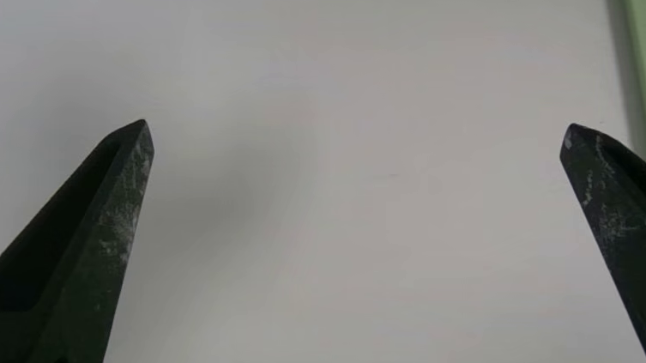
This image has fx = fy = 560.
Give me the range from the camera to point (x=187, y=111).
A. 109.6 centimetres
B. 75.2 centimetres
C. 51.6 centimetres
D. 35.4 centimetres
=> D
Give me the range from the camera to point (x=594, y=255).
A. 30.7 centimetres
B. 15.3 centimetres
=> A
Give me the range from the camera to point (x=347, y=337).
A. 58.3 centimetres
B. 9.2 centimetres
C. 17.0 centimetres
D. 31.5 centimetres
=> D
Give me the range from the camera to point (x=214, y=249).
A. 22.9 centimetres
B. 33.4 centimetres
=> B
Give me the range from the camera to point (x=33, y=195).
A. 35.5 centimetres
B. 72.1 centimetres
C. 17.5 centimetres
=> A
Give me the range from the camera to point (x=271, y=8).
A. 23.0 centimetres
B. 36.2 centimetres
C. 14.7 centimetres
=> B
